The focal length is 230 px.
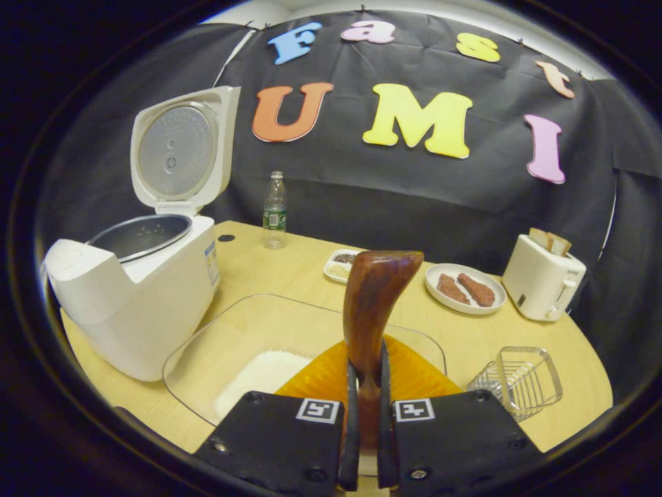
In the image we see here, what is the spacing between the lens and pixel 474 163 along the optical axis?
53.9cm

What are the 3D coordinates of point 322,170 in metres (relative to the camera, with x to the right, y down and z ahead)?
(-0.035, -0.287, 0.686)

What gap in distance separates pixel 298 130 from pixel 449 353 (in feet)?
2.647

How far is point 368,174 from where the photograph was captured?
2.141 ft

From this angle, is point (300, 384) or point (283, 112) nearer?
point (300, 384)

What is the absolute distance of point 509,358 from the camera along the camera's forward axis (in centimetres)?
21.8

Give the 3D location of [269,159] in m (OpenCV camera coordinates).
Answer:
(-0.231, -0.357, 0.709)

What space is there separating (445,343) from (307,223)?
0.606m

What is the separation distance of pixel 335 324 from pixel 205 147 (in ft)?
1.182

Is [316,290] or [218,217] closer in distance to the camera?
[316,290]

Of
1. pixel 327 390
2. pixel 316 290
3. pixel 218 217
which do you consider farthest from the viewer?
pixel 218 217

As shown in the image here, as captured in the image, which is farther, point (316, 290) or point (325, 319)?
point (316, 290)

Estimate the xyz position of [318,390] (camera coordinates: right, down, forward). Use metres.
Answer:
(-0.008, 0.068, 0.076)

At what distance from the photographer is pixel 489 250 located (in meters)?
0.606

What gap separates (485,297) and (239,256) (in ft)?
1.901

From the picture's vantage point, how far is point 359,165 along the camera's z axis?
2.136 feet

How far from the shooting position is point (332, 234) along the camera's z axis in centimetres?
74.9

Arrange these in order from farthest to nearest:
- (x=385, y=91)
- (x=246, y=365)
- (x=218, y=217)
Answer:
(x=218, y=217) → (x=385, y=91) → (x=246, y=365)

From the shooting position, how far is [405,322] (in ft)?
1.068

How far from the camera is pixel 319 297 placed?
0.386m

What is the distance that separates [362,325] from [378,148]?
0.676 metres

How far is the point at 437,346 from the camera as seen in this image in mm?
268

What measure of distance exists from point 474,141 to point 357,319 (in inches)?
29.24
